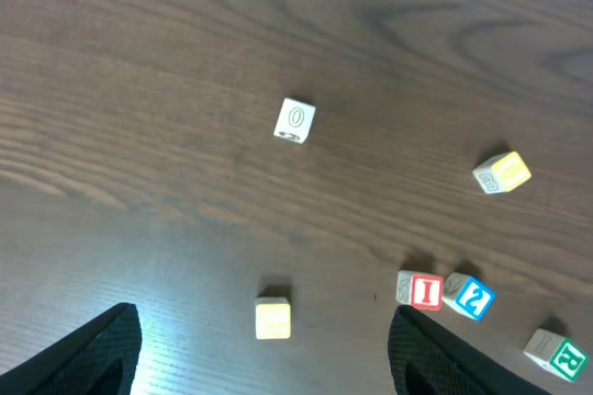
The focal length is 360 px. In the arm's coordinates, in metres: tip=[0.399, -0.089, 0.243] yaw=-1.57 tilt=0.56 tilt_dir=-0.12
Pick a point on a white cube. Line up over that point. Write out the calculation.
White cube: at (297, 114)
Where the gripper would land: (239, 259)
Error right in the picture ≈ 0.050 m
Error up in the picture ≈ 0.135 m
Picture right, in the arm's axes = (cos(yaw), sin(yaw)) = (cos(-1.57), sin(-1.57)) = (0.001, -1.000)
Picture up, in the arm's axes = (-sin(yaw), cos(yaw)) = (1.000, 0.001)
Move = error right * picture right + error up * picture up = 0.050 * (0.001, -1.000) + 0.135 * (1.000, 0.001) = (0.135, -0.050) m
Target = tip + move = (0.399, -0.089) + (0.135, -0.050) = (0.534, -0.139) m
Distance to move = sqrt(0.135^2 + (-0.050)^2) = 0.144 m
Lined up already (within 0.02 m)? 0.144 >= 0.02, so no
